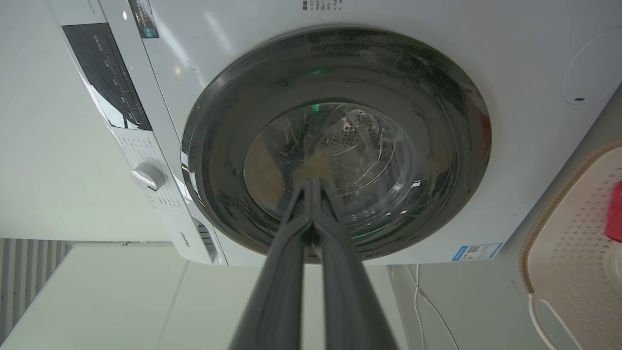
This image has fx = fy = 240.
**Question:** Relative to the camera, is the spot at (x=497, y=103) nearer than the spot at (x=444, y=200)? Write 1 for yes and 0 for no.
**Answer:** 1

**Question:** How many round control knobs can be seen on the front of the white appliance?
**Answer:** One knob

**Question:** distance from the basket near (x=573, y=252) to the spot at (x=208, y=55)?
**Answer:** 26.6 inches

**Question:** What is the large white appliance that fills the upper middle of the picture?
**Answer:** It is a front-loading washing machine.

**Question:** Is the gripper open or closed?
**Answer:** The gripper is closed, with its finger tips together.

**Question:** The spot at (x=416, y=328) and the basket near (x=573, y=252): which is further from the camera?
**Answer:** the spot at (x=416, y=328)

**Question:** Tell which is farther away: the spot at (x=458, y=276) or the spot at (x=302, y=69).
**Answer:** the spot at (x=458, y=276)

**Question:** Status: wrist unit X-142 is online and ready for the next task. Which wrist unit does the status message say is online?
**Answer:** The status message says wrist unit X-142 is online.

